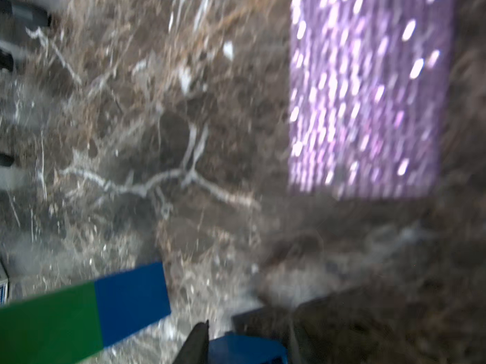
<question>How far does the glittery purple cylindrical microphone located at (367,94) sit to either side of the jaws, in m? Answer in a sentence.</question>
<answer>The sideways correction needed to align the end effector with the glittery purple cylindrical microphone located at (367,94) is 0.040 m right.</answer>
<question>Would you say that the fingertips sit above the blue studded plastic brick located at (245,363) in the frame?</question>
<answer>Yes.</answer>
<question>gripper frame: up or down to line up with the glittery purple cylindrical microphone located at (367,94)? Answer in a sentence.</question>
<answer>In gripper coordinates, the vertical direction toward the glittery purple cylindrical microphone located at (367,94) is up.</answer>
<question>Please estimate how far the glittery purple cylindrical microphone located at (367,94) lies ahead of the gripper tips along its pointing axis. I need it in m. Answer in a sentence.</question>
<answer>Along the tool axis, the glittery purple cylindrical microphone located at (367,94) sits beyond the tool tip by 0.022 m.</answer>
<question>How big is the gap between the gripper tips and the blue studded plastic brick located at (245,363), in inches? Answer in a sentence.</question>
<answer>The distance separating the blue studded plastic brick located at (245,363) from the fingertips is 0.4 in.</answer>
